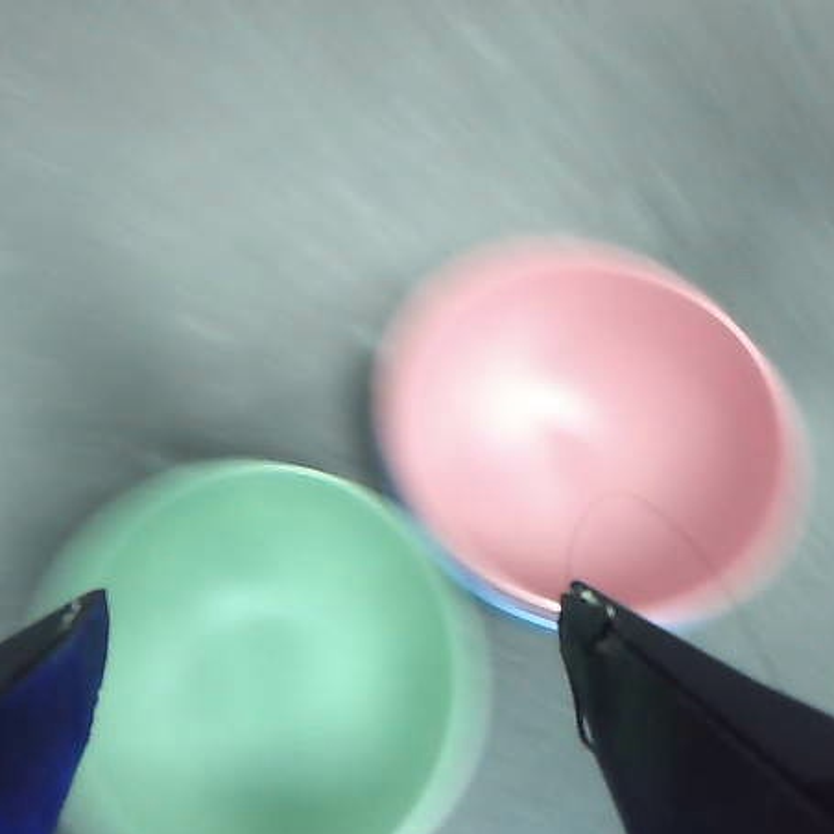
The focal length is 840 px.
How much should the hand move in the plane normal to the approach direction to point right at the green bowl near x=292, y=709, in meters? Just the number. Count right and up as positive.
(-0.019, -0.160)
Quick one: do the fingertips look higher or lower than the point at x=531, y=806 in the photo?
higher
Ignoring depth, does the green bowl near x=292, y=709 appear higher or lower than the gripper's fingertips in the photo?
lower
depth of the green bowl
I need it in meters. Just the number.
0.358
